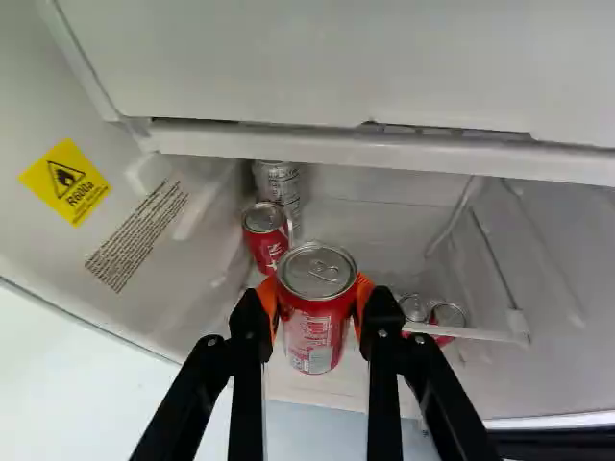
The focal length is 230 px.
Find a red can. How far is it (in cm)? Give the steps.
Pixel: (317, 273)
Edges: (280, 308), (351, 308)
Apparent span = 351 - 280 = 71 px
Physical span ~ 5.0 cm
Depth = focal length * physical span / apparent span = 230 * 5.0 / 71 = 16.2 cm
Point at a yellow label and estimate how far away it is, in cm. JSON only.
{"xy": [54, 186], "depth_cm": 10.6}
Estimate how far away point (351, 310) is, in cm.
17.0
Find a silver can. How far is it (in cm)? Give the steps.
Pixel: (276, 178)
Edges: (258, 197), (300, 197)
Apparent span = 300 - 258 = 42 px
Physical span ~ 5.9 cm
Depth = focal length * physical span / apparent span = 230 * 5.9 / 42 = 32.3 cm
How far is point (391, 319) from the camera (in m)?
0.132
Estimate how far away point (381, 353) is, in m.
0.115
